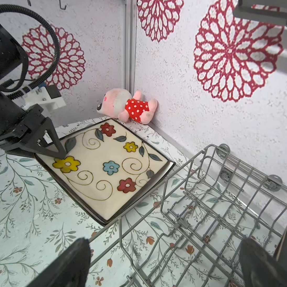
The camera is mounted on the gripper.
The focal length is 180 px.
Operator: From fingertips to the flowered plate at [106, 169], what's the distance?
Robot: 31.3 centimetres
